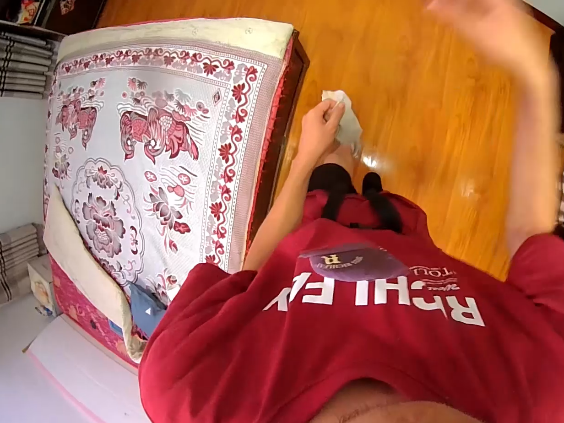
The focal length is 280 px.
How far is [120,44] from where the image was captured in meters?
0.979

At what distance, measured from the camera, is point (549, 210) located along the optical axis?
22.7 cm

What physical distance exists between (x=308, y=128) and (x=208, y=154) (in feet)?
2.127

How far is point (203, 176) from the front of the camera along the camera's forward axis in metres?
1.082

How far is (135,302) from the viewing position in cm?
118.2

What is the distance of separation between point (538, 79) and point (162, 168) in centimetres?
122.1

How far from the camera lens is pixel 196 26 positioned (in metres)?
0.908

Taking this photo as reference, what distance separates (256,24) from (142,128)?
643mm

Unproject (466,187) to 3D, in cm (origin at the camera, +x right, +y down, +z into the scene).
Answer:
(93.1, -12.2, 120.6)

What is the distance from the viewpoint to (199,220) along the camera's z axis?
44.27 inches

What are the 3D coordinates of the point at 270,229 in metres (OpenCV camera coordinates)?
(-0.019, 0.030, 0.467)

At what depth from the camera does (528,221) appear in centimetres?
24.9

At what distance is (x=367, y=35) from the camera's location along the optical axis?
1146 millimetres

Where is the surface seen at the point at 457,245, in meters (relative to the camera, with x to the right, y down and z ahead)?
(0.932, 0.197, 1.293)

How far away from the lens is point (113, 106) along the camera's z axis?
42.68 inches
